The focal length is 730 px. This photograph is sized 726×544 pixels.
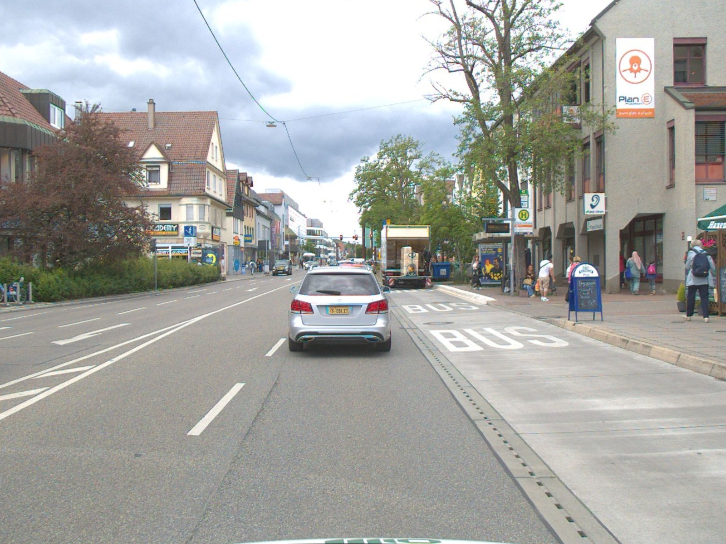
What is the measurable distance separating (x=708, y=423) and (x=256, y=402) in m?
4.55

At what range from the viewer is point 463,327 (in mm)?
17110

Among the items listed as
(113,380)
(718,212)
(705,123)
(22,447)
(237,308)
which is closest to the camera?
(22,447)

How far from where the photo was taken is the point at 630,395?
8303 mm

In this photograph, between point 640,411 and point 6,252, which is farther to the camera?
point 6,252

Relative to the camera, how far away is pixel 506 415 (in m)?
7.52

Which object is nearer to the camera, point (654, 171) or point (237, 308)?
point (237, 308)

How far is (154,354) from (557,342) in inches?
284

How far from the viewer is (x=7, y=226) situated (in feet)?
117

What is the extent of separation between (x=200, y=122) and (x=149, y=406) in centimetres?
6533

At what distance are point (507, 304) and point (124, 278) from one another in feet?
71.0

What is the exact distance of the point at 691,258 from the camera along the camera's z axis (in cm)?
1568

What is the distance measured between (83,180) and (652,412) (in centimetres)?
3008

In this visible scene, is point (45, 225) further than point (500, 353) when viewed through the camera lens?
Yes

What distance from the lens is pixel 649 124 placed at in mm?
29294

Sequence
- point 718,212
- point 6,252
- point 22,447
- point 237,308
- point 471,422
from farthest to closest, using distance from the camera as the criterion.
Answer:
point 6,252 > point 237,308 > point 718,212 > point 471,422 > point 22,447

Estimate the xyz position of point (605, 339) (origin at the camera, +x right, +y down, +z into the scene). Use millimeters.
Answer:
(4467, 1182, 13608)

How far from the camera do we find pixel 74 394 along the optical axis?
8.47 metres

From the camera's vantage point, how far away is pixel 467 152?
31205 mm

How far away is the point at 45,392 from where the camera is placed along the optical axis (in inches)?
339

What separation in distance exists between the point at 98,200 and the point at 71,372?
2416 cm

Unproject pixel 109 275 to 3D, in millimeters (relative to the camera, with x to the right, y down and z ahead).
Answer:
(-13013, 182, 37327)

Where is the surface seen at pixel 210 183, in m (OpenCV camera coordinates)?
(-14.39, -7.95, 68.58)
